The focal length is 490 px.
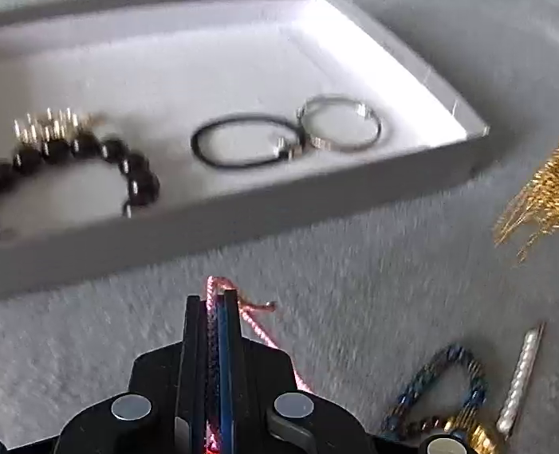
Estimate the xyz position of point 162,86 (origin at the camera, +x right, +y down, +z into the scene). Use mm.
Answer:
(-68, -83, 276)

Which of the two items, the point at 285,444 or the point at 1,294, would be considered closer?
the point at 285,444

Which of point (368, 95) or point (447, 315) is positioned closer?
point (447, 315)

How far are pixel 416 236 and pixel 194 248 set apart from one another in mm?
109

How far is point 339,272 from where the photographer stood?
212 millimetres

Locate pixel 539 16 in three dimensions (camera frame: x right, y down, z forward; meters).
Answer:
(0.352, -0.265, 0.539)

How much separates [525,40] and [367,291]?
0.417 meters

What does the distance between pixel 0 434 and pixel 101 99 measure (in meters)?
0.190

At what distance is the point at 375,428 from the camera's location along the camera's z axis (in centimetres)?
16.8

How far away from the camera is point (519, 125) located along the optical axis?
0.334m

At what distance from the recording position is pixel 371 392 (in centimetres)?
17.8

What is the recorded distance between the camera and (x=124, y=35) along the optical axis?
30.1cm

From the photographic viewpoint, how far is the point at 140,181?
0.208m

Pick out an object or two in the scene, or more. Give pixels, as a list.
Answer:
- black bead bracelet (55,154)
- pearl strand (521,381)
- blue chain bracelet (437,388)
- silver bangle (341,121)
- black bangle (242,140)
- pink cord bracelet (254,328)

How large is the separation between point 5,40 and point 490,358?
1.062 ft

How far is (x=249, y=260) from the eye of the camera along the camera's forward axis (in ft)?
0.680

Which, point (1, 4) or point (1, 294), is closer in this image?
point (1, 294)

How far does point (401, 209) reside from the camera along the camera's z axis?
247 millimetres
